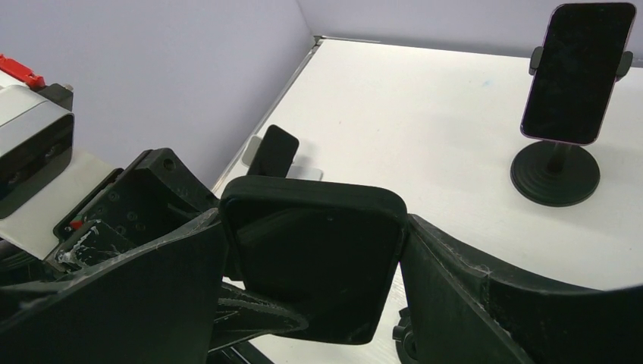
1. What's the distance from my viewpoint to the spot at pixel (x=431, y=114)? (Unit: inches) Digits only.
25.0
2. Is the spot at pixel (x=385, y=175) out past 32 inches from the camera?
no
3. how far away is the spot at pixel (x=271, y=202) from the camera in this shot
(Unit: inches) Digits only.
4.6
